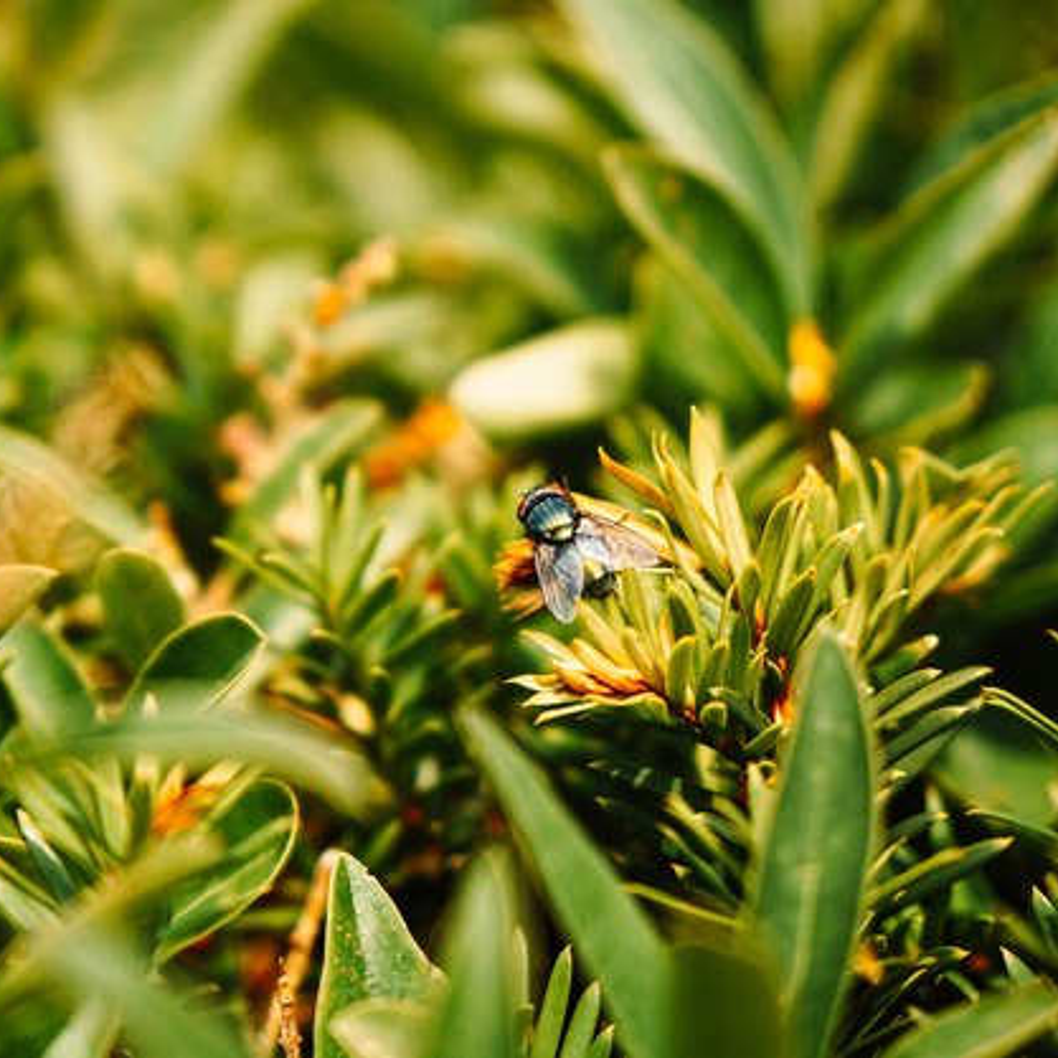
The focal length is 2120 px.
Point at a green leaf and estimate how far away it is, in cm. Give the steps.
Location: (232, 744)
Endpoints: (19, 747), (379, 780)
Span in the image = √((379 − 19)² + (780 − 747)²) = 362 px
Real span ≈ 2.4 cm
Distance from the camera = focal length × real span / span in the image = 2120 × 2.4 / 362 = 14.1 cm
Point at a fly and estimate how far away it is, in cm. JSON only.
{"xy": [577, 549], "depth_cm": 15.4}
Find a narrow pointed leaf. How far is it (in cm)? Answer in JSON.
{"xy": [965, 219], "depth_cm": 19.3}
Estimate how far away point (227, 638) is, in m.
0.159
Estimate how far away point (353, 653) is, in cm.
16.6
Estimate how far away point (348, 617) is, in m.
0.165
